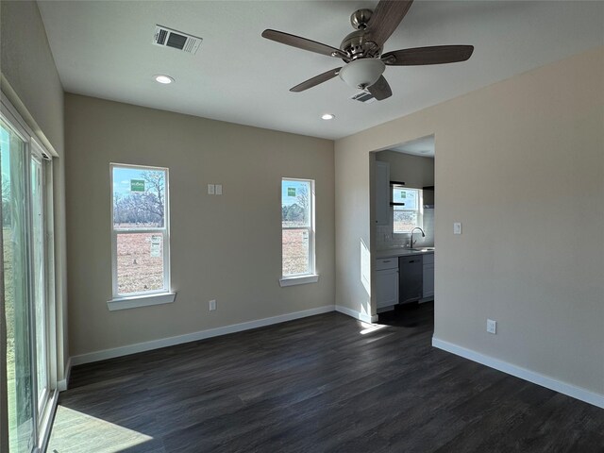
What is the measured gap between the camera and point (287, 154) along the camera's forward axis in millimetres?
4484

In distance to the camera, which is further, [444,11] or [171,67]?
[171,67]

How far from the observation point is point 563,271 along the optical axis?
2.54 meters

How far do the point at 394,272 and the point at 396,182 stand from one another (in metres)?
1.74

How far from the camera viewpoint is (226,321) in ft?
13.1

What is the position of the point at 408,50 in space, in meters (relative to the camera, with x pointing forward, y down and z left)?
(1.86, -1.05, -0.63)

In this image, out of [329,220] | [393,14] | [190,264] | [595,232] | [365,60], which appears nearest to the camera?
[393,14]

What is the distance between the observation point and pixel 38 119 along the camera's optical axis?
1840mm

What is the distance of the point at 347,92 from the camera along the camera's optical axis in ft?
10.2

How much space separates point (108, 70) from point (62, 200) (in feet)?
3.93

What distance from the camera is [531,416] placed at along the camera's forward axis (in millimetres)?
2273

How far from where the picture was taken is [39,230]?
2.33 m

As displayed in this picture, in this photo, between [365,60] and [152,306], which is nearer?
[365,60]

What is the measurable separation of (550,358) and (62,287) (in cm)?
421

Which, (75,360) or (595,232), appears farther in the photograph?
(75,360)

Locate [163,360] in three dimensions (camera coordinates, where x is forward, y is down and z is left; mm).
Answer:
(3242, 1397, 1436)

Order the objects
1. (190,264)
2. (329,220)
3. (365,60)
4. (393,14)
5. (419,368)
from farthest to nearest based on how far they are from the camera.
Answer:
(329,220) → (190,264) → (419,368) → (365,60) → (393,14)

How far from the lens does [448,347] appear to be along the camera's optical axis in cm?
340

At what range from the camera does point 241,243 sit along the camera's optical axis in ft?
13.4

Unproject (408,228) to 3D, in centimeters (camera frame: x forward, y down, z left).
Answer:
(607, 5, -206)

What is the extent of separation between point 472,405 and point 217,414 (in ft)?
6.41

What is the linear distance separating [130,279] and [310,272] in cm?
244

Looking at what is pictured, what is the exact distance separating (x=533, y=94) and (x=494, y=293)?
1822mm
